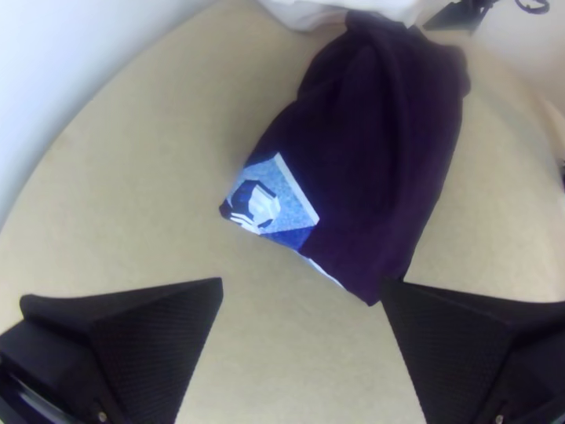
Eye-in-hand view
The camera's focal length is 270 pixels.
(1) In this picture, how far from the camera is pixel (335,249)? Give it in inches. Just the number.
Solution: 6.5
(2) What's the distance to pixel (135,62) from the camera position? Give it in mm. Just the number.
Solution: 282
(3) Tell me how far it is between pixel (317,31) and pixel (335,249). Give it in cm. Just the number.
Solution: 31.5
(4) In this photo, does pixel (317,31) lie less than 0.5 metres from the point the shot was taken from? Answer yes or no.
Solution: yes
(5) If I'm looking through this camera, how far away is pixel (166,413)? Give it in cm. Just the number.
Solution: 6.2
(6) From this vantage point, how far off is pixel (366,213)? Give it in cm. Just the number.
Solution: 16.2
